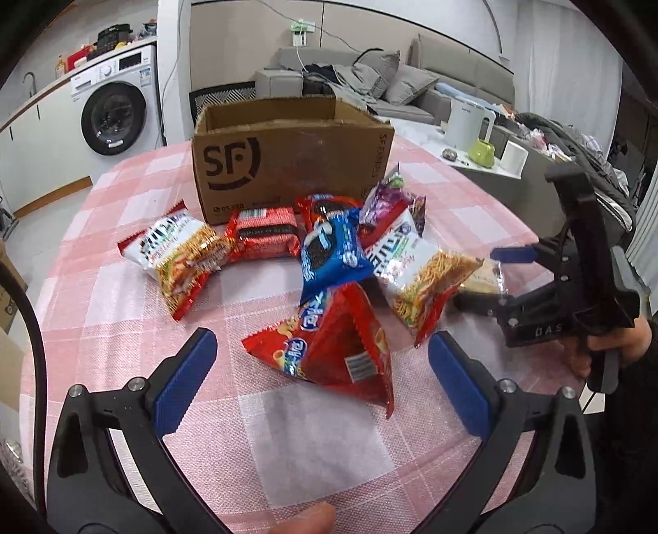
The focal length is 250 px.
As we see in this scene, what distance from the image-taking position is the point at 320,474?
0.401ft

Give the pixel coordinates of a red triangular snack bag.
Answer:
[329, 349]

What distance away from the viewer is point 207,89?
1799 millimetres

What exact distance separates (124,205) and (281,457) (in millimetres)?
430

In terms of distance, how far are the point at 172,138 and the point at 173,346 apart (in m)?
1.879

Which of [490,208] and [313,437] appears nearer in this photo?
[313,437]

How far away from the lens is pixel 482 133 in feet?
3.392

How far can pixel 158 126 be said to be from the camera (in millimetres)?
1344

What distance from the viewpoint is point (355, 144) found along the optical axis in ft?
0.908

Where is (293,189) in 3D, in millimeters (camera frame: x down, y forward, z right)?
(-81, 298, -34)

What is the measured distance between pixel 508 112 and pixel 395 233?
3.888 m

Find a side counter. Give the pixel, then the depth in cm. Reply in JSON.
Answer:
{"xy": [494, 164], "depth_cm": 98.4}

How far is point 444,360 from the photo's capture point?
0.089 metres

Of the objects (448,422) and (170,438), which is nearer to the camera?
(170,438)

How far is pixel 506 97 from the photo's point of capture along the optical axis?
2566 millimetres

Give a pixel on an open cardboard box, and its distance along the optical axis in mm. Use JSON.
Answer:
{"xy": [288, 160], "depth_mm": 269}

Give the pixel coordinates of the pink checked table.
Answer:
(103, 296)

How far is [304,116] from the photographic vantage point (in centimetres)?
39.2

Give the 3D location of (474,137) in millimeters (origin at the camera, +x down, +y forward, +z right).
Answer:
(-602, 999, 761)

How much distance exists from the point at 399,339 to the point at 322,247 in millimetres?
106

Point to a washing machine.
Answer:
(119,103)

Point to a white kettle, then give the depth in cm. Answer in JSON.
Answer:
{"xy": [469, 125], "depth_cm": 96.4}
